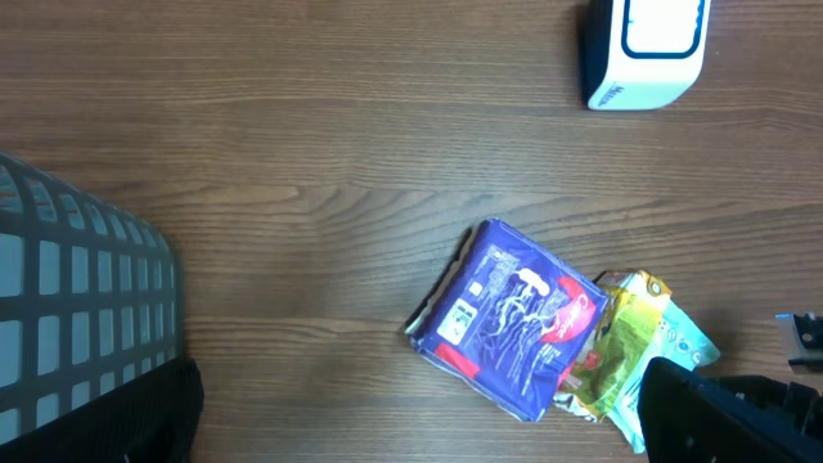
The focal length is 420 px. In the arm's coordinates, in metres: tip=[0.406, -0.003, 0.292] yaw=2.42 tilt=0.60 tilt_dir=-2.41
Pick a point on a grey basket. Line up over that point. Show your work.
Grey basket: at (90, 265)
Where the gripper would land: (387, 312)
Error right in the image ~ -0.170 m
Error up in the image ~ 0.033 m
Image right, in the arm's axes = (cos(yaw), sin(yaw)) = (cos(2.42), sin(2.42)) = (-0.751, 0.661)
Image up, in the arm's axes = (-sin(yaw), cos(yaw)) = (-0.661, -0.751)
Move = error right * image right + error up * image up = -0.170 * (-0.751, 0.661) + 0.033 * (-0.661, -0.751) = (0.106, -0.137) m
Goal = tip + move = (0.406, -0.003) + (0.106, -0.137) = (0.512, -0.140) m
Length of the move = sqrt(0.106**2 + (-0.137)**2) = 0.173 m
Already lined up (within 0.02 m)? 0.173 >= 0.02, so no
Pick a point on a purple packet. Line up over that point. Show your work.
Purple packet: at (502, 328)
Where the gripper would land: (387, 312)
Error right in the image ~ 0.092 m
Error up in the image ~ -0.009 m
Image right, in the arm's axes = (cos(yaw), sin(yaw)) = (cos(2.42), sin(2.42)) = (-0.751, 0.661)
Image up, in the arm's axes = (-sin(yaw), cos(yaw)) = (-0.661, -0.751)
Move = error right * image right + error up * image up = 0.092 * (-0.751, 0.661) + (-0.009) * (-0.661, -0.751) = (-0.063, 0.068) m
Goal = tip + move = (0.406, -0.003) + (-0.063, 0.068) = (0.343, 0.065) m
Length of the move = sqrt((-0.063)**2 + 0.068**2) = 0.093 m
Already lined up (within 0.02 m)? 0.093 >= 0.02, so no
